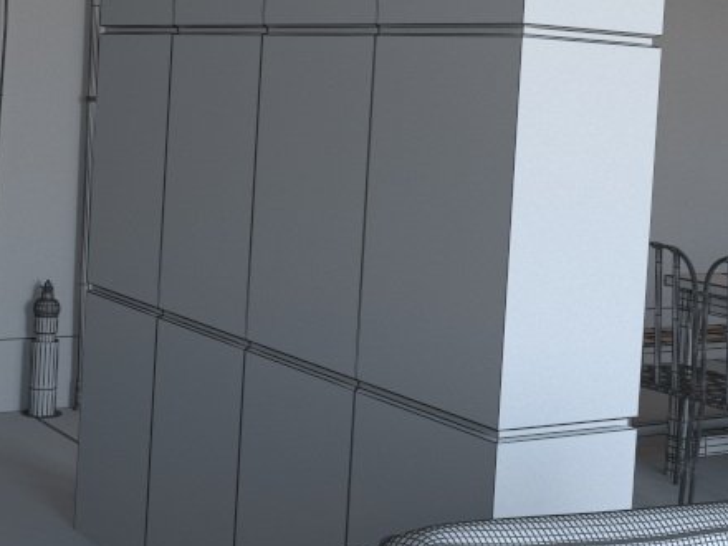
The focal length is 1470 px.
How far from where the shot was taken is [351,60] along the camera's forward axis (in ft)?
11.2

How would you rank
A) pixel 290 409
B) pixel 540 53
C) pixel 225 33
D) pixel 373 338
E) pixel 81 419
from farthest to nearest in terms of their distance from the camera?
pixel 81 419 → pixel 225 33 → pixel 290 409 → pixel 373 338 → pixel 540 53

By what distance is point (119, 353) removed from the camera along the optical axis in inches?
176

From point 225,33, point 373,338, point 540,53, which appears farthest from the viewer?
point 225,33

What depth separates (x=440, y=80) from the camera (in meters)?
3.13

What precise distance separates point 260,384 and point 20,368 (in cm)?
278

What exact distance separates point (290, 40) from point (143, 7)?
85cm

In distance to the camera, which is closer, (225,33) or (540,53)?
(540,53)

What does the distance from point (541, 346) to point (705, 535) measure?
1.06 m

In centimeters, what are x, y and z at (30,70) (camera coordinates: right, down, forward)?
(-141, -85, 610)

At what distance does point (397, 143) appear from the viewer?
3.27m

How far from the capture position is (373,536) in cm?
339

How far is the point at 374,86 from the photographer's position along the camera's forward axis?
3336mm

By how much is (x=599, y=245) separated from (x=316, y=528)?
1.02 meters

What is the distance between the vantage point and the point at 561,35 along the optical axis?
2.99 metres

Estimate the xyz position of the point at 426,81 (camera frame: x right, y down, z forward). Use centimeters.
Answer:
(13, -42, 318)

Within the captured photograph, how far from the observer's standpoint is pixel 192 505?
410cm

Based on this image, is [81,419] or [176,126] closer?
[176,126]

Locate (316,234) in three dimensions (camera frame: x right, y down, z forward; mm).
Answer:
(-115, -95, 3552)

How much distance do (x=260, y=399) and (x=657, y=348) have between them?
201 cm

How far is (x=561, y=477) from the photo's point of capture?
3.13m

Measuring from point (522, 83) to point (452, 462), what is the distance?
81cm

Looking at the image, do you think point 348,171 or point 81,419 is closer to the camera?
point 348,171
